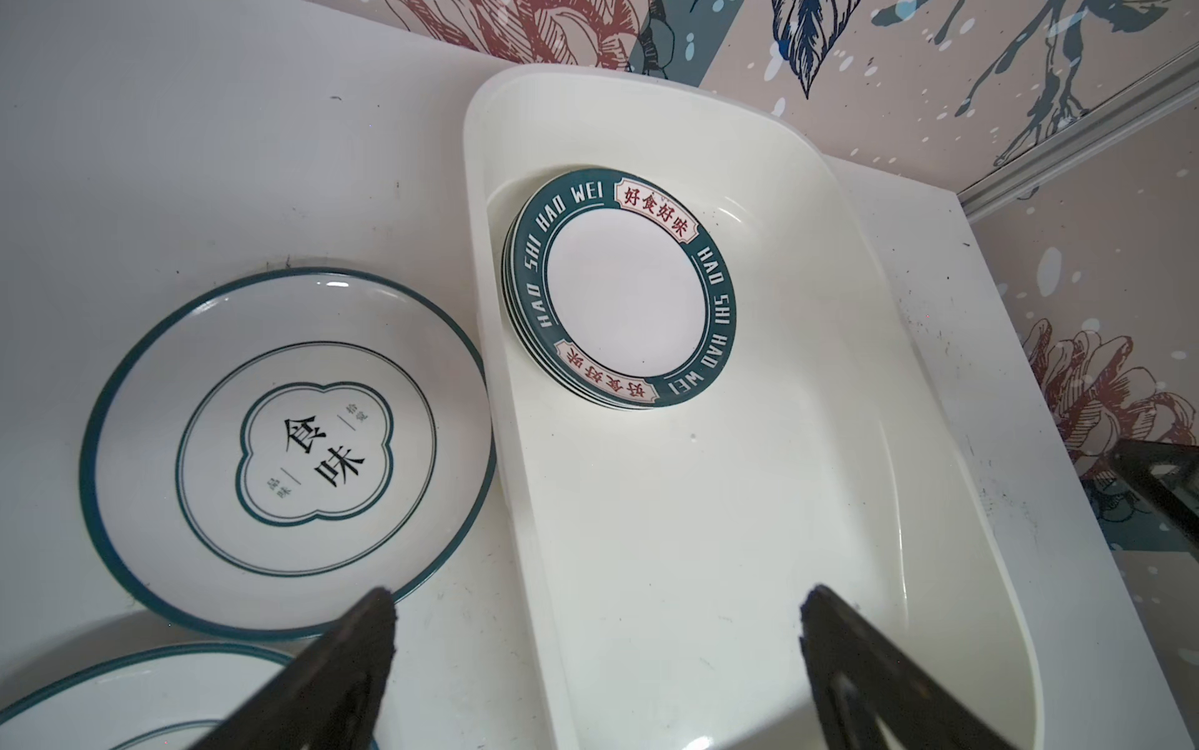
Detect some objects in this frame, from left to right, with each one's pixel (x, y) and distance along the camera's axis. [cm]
- round green white coaster: [616, 285]; 32.4 cm
- white plastic bin: [669, 557]; 29.3 cm

